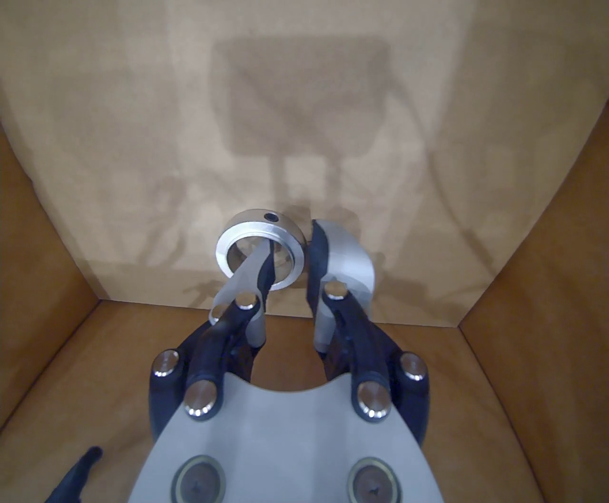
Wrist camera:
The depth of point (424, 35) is 0.075 meters.
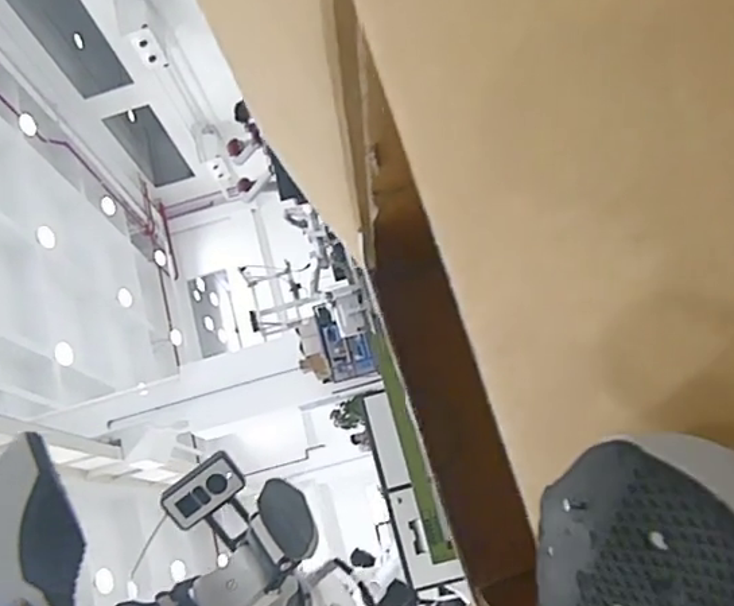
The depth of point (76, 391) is 5.246 meters.
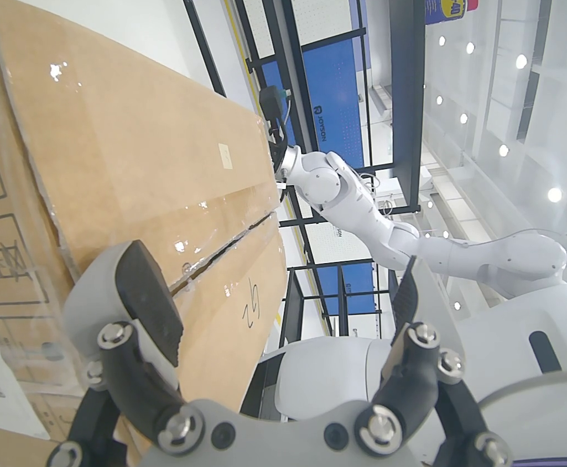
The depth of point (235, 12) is 2.414 meters.
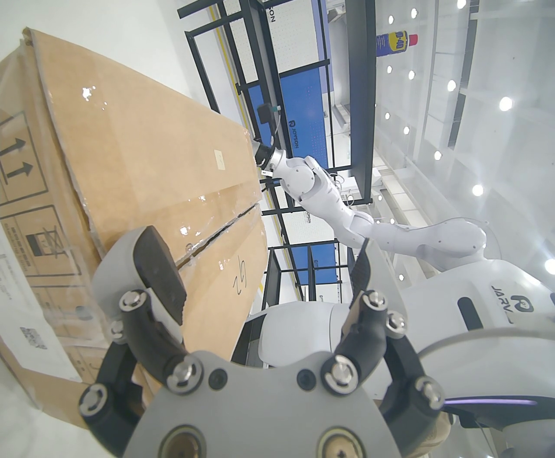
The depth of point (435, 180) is 4.364 meters.
